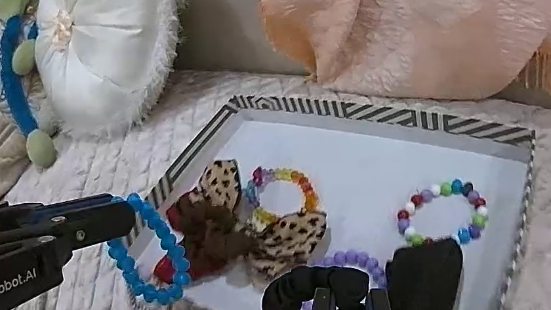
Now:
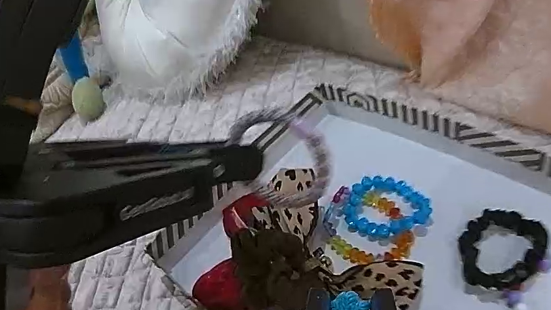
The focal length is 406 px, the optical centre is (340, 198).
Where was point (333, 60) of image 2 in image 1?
[248, 78]
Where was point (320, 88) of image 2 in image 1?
[233, 100]
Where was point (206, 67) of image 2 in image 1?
[140, 101]
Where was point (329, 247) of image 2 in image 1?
[253, 216]
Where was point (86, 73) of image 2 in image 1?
[36, 126]
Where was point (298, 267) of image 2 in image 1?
[230, 228]
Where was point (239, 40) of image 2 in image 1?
[163, 73]
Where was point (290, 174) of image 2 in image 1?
[218, 163]
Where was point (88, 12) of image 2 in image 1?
[31, 70]
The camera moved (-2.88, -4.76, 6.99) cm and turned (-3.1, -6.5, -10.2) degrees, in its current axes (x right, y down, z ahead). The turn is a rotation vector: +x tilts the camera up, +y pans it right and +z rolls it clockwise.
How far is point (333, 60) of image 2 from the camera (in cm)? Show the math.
In image 1: (248, 78)
Lens distortion: too large to triangulate
Depth ≈ 51.4 cm
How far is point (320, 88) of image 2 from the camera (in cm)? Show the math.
In image 1: (233, 100)
Lens distortion: too large to triangulate
Depth ≈ 38.0 cm
